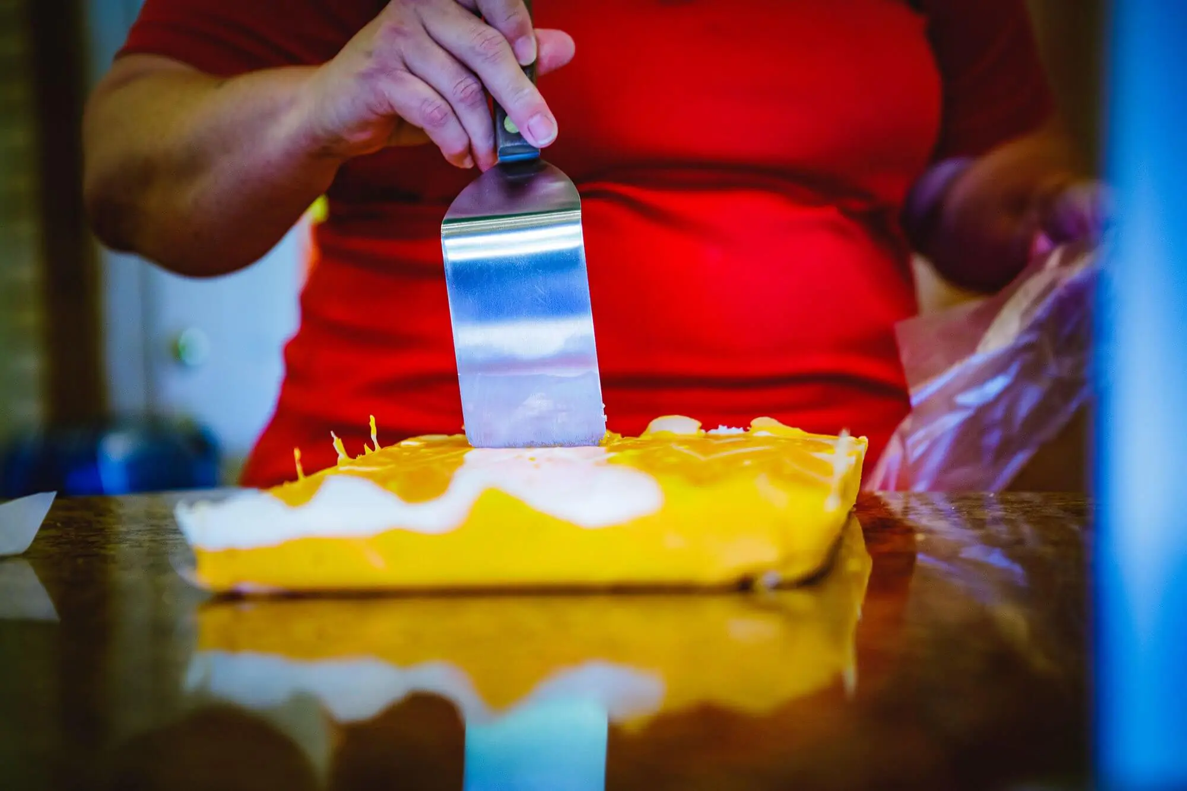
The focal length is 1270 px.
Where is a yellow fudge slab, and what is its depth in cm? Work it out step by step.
Position in the image: (542, 512)
Edge pixels: (186, 536), (856, 493)
Apparent size = sqrt((856 - 186)^2 + (536 - 493)^2) = 671 px
Real size ≈ 26.0 cm
Distance = focal length * real size / apparent size = 1270 * 26.0 / 671 = 49.2 cm
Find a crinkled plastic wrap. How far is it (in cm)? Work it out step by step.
Position in the image: (992, 379)
Edge pixels: (902, 488), (1094, 251)
Apparent size = sqrt((1094 - 902)^2 + (488 - 251)^2) = 305 px
Real size ≈ 18.3 cm
Distance = focal length * real size / apparent size = 1270 * 18.3 / 305 = 76.2 cm
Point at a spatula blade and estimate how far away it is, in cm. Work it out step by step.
Position in the image: (522, 311)
Edge pixels: (505, 164), (536, 447)
Apparent size = sqrt((536 - 505)^2 + (447 - 164)^2) = 285 px
Real size ≈ 13.0 cm
Distance = focal length * real size / apparent size = 1270 * 13.0 / 285 = 57.9 cm
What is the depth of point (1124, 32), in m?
0.398
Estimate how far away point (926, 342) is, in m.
0.762
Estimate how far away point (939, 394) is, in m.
0.756
